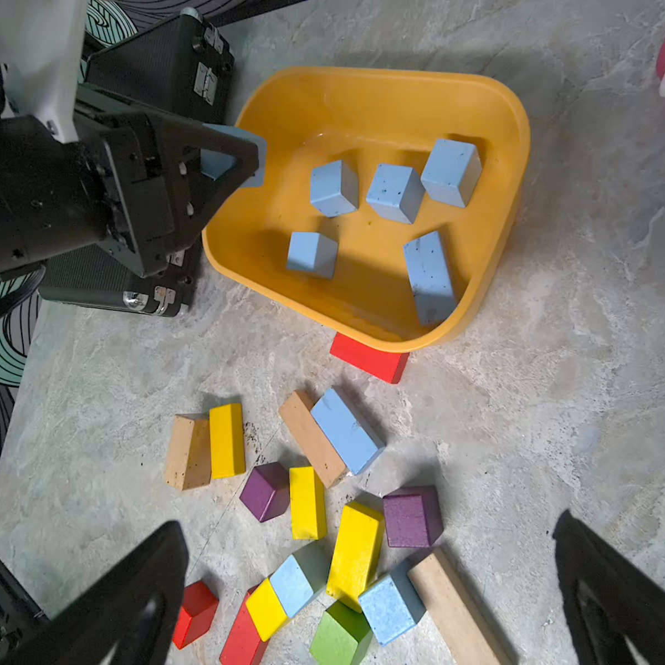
Laterally, the blue cube seen at [394, 195] lies away from the gripper tips by 2 cm right.
Measured along the approach axis, the fingertips are short of the yellow cube seen at [361, 527] by 12 cm.
In the gripper's frame, the blue cube seen at [394, 195] sits relative to its pointing line, up or down, at 5 cm up.
To grasp the green cube seen at [343, 633], the jaws have to slide left.
The distance from the fingertips to the red block seen at [379, 363] is 19 cm.
